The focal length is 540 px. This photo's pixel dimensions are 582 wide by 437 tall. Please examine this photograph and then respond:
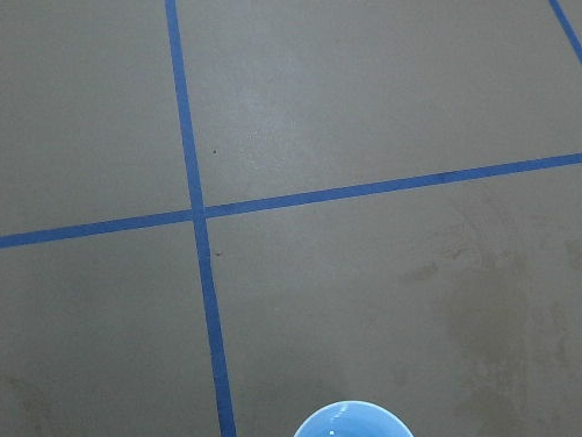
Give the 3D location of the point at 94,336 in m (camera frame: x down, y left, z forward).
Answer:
(0.083, 0.138, 0.376)

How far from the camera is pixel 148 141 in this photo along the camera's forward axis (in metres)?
0.46

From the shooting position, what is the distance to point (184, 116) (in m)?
0.48

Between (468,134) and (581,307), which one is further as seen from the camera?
(468,134)

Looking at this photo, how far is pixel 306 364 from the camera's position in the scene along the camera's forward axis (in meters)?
0.38

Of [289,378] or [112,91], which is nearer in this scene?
[289,378]

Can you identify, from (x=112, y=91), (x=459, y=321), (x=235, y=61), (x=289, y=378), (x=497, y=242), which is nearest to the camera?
(x=289, y=378)

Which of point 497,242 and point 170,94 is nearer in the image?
point 497,242

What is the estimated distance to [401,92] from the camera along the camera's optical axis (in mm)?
517

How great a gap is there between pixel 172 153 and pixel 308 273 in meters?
0.16

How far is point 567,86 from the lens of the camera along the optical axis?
545mm

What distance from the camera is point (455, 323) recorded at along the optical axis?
404mm

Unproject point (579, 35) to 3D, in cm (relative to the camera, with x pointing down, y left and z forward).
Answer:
(-20.0, -31.5, 58.5)

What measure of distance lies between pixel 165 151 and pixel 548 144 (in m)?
0.35

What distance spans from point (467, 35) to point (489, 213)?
21.8 centimetres

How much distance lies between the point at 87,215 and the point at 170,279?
8.6 centimetres

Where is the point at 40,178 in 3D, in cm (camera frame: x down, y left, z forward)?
(-3.2, 20.1, 43.5)

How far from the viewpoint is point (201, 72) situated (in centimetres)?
50.6

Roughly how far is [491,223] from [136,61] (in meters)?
0.35

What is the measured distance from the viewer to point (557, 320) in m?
0.41

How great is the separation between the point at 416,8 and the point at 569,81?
0.18 meters

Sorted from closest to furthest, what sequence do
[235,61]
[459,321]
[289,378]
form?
[289,378]
[459,321]
[235,61]

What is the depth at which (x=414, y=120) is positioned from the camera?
1.645 feet
